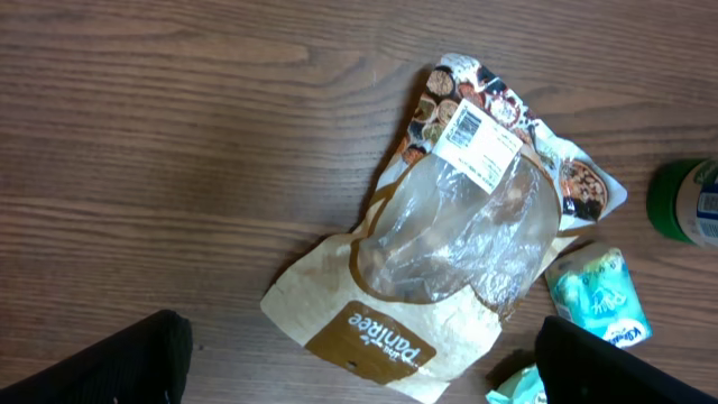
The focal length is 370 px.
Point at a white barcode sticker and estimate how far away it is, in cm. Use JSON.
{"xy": [477, 146], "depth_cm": 22.1}
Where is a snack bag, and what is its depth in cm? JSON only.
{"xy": [395, 301], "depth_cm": 22.4}
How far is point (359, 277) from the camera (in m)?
0.223
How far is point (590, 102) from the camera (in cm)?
27.5
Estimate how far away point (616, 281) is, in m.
0.257
